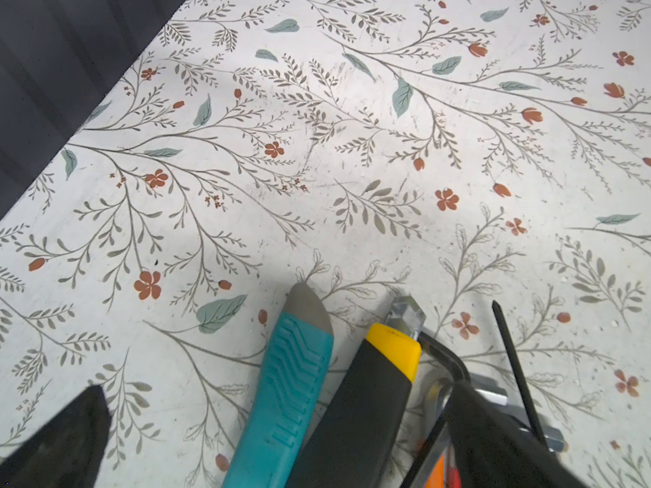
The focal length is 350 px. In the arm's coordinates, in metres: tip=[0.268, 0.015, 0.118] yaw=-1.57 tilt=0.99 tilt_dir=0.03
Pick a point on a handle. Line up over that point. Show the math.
Handle: pixel (301, 346)
Where the gripper would land: (282, 413)
Offset right in the image ≈ 0.010 m
Offset up in the image ≈ 0.030 m
Image right, in the arm's axes = (cos(yaw), sin(yaw)) = (cos(-1.57), sin(-1.57)) = (0.001, -1.000)
Image up, in the arm's axes = (-sin(yaw), cos(yaw)) = (1.000, 0.001)
Move = offset right × image right + offset up × image up = 0.010 × (0.001, -1.000) + 0.030 × (1.000, 0.001) = (0.030, -0.010) m
Goal = tip + move = (0.268, 0.015) + (0.030, -0.010) = (0.298, 0.005) m
Length of the move = √(0.030² + (-0.010)²) = 0.032 m
Lined up already (within 0.02 m)? 0.032 ≥ 0.02, so no
